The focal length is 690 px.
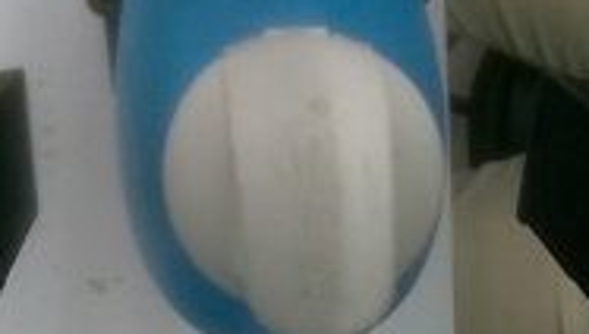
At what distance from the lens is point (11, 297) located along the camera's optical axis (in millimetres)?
313

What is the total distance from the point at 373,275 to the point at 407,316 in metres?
0.256

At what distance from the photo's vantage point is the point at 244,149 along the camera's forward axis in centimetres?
8.1

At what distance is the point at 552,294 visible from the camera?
0.472 meters

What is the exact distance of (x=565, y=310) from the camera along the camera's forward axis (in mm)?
471

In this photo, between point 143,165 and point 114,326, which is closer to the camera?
point 143,165

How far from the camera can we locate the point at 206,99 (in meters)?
0.085

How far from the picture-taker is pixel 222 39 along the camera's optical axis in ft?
0.310

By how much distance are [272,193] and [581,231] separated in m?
0.043

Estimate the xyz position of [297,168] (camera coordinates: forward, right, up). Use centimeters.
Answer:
(8.0, 0.0, 0.0)

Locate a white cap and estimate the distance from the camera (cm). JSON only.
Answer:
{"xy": [303, 184], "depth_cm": 8.0}

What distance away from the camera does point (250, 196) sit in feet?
0.267

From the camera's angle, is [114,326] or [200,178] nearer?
[200,178]

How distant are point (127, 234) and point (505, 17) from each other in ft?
1.024

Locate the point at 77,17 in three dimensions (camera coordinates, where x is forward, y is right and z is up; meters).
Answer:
(0.303, -0.101, 0.069)

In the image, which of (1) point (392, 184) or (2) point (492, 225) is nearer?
(1) point (392, 184)

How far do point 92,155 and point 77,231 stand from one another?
0.036 metres

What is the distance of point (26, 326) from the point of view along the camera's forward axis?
315 millimetres
